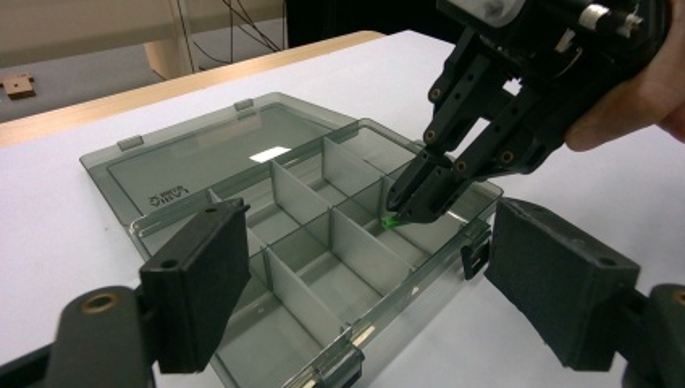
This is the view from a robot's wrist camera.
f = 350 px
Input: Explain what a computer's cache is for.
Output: A cache keeps frequently used data close at hand so that it can be accessed more quickly.
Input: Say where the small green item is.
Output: In a compartment of the organizer box
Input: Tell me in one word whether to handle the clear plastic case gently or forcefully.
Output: Gently
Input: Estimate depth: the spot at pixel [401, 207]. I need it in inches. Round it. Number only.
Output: 8
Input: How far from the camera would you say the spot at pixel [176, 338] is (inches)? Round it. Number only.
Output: 3
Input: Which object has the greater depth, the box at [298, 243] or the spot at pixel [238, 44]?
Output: spot at pixel [238, 44]
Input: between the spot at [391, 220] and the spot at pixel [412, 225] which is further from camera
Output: spot at pixel [412, 225]
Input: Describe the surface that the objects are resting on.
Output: The objects are on a white tabletop with a light wooden edge.
